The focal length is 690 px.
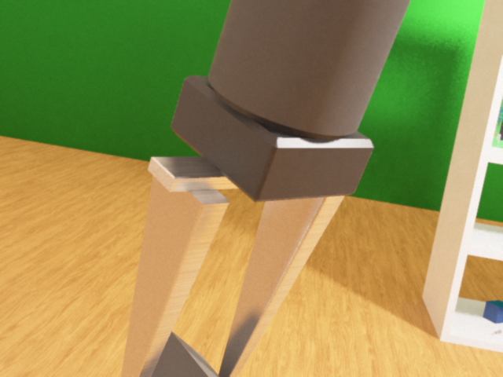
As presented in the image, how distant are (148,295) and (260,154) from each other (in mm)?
80

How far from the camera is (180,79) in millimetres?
3078

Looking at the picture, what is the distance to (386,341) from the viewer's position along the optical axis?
1448 mm

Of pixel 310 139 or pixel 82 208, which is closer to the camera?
pixel 310 139

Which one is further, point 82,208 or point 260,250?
point 82,208

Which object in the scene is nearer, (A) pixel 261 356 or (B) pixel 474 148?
(A) pixel 261 356

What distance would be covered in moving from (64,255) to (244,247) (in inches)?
21.29

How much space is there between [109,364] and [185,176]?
986 mm

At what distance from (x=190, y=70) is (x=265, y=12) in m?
2.891

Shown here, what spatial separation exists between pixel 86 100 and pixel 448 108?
1.622 meters

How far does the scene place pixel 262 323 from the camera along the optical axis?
1.049ft

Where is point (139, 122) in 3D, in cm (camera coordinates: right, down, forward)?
(-51.2, -30.0, 313.2)

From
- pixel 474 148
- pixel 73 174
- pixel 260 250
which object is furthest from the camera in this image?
pixel 73 174

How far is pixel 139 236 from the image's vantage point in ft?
6.333

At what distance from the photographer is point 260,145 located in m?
0.234

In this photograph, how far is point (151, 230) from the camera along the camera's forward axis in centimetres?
26.8

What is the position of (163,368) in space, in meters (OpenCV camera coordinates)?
(-0.040, 0.082, 0.312)

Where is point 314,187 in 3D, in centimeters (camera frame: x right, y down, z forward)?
(2.3, 0.0, 25.4)

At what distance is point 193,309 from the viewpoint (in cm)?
145.4

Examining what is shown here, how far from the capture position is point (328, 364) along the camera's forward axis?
1291 millimetres

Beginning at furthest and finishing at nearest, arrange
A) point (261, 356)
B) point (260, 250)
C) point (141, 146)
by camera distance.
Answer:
point (141, 146) → point (261, 356) → point (260, 250)

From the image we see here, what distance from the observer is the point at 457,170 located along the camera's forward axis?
162.3 cm

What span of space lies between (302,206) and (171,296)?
6.9 cm
